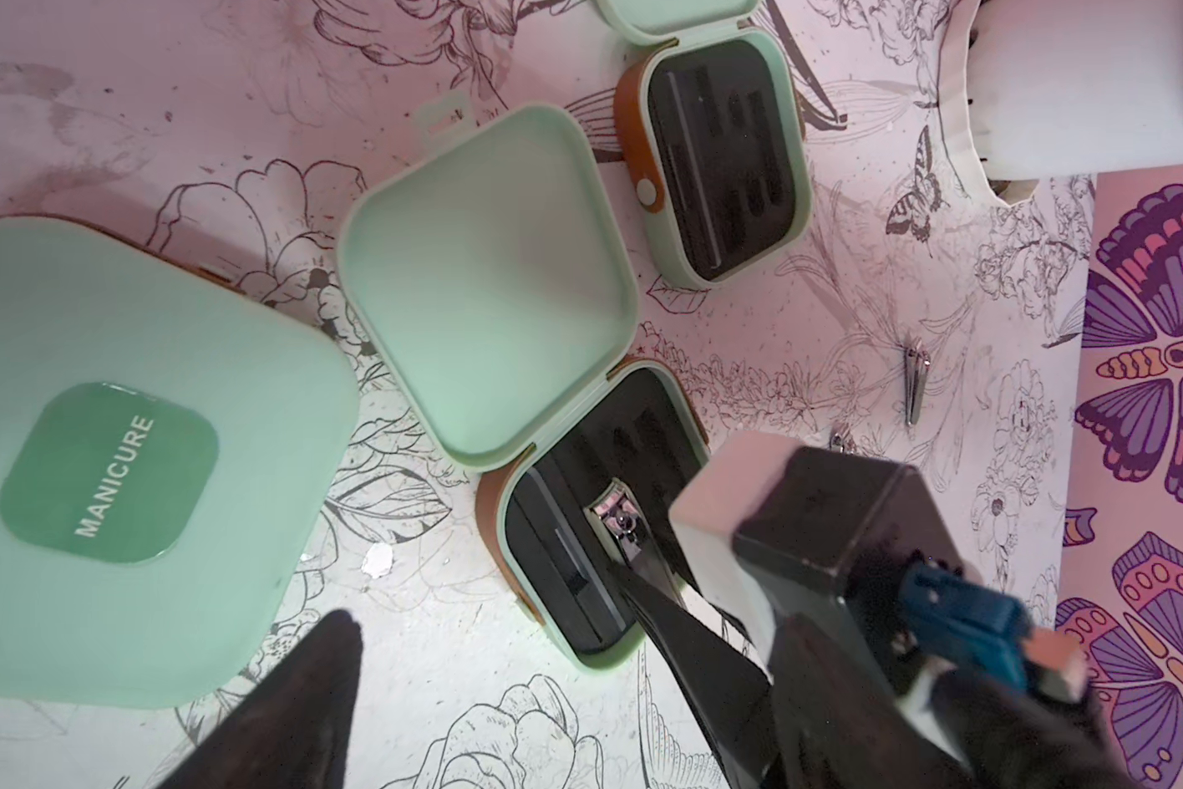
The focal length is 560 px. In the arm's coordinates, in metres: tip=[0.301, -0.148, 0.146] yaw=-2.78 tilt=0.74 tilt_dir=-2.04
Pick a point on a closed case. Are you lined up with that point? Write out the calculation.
Closed case: pixel (56, 460)
Where the gripper would land if lowered vertically: (371, 478)
Error right in the picture: about -0.082 m
Error up in the picture: about 0.021 m
Picture right, in the arm's axes = (cos(yaw), sin(yaw)) = (cos(-2.78), sin(-2.78)) = (-0.935, -0.354)
Picture up, in the arm's axes = (-sin(yaw), cos(yaw)) = (0.354, -0.935)
Move = error right * picture right + error up * picture up = -0.082 * (-0.935, -0.354) + 0.021 * (0.354, -0.935) = (0.084, 0.009) m
Goal = tip + move = (0.301, -0.148) + (0.084, 0.009) = (0.385, -0.139) m
Length of the move = sqrt(0.084^2 + 0.009^2) = 0.084 m
Lined up (within 0.02 m)? 0.084 >= 0.02, so no
